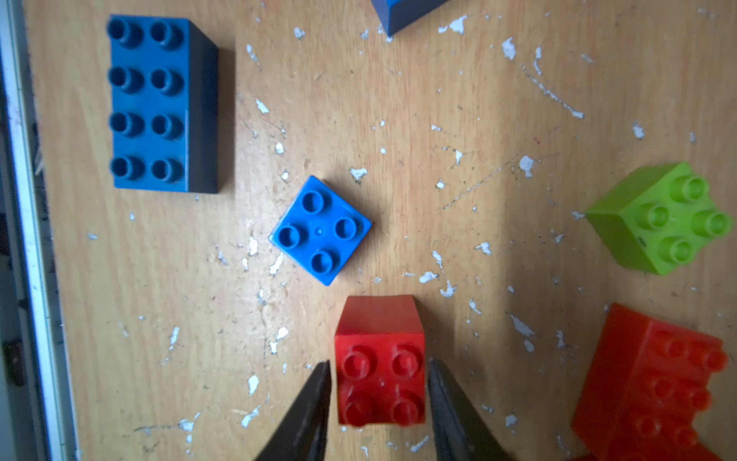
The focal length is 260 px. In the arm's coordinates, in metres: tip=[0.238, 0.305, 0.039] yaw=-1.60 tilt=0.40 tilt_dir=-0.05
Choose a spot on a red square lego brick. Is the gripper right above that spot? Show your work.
Red square lego brick: at (380, 333)
Spot straight below the gripper: (374, 376)
Offset right in the picture ~ 0.001 m
Offset up in the picture ~ 0.018 m
Picture right, in the arm's axes = (cos(yaw), sin(yaw)) = (cos(-1.60), sin(-1.60)) = (-0.029, -1.000)
Picture up, in the arm's axes = (-sin(yaw), cos(yaw)) = (1.000, -0.029)
Move = offset right * picture right + offset up * picture up = 0.001 * (-0.029, -1.000) + 0.018 * (1.000, -0.029) = (0.018, -0.002) m
Goal = tip + move = (0.238, 0.305) + (0.018, -0.002) = (0.256, 0.303) m
Length of the move = sqrt(0.018**2 + (-0.002)**2) = 0.018 m
Lined up (within 0.02 m)? 0.018 < 0.02, so yes
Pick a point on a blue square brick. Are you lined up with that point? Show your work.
Blue square brick: at (321, 229)
Spot straight below the gripper: (374, 376)
Offset right in the picture ~ -0.022 m
Offset up in the picture ~ 0.049 m
Picture right, in the arm's axes = (cos(yaw), sin(yaw)) = (cos(-1.60), sin(-1.60)) = (-0.029, -1.000)
Picture up, in the arm's axes = (-sin(yaw), cos(yaw)) = (1.000, -0.029)
Move = offset right * picture right + offset up * picture up = -0.022 * (-0.029, -1.000) + 0.049 * (1.000, -0.029) = (0.050, 0.021) m
Goal = tip + move = (0.238, 0.305) + (0.050, 0.021) = (0.288, 0.326) m
Length of the move = sqrt(0.050**2 + 0.021**2) = 0.054 m
Lined up (within 0.02 m)? 0.054 >= 0.02, so no
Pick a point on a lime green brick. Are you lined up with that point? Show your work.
Lime green brick: at (656, 219)
Spot straight below the gripper: (374, 376)
Offset right in the picture ~ 0.109 m
Offset up in the picture ~ 0.054 m
Picture right, in the arm's axes = (cos(yaw), sin(yaw)) = (cos(-1.60), sin(-1.60)) = (-0.029, -1.000)
Picture up, in the arm's axes = (-sin(yaw), cos(yaw)) = (1.000, -0.029)
Move = offset right * picture right + offset up * picture up = 0.109 * (-0.029, -1.000) + 0.054 * (1.000, -0.029) = (0.051, -0.111) m
Goal = tip + move = (0.238, 0.305) + (0.051, -0.111) = (0.289, 0.194) m
Length of the move = sqrt(0.051**2 + (-0.111)**2) = 0.122 m
Lined up (within 0.02 m)? 0.122 >= 0.02, so no
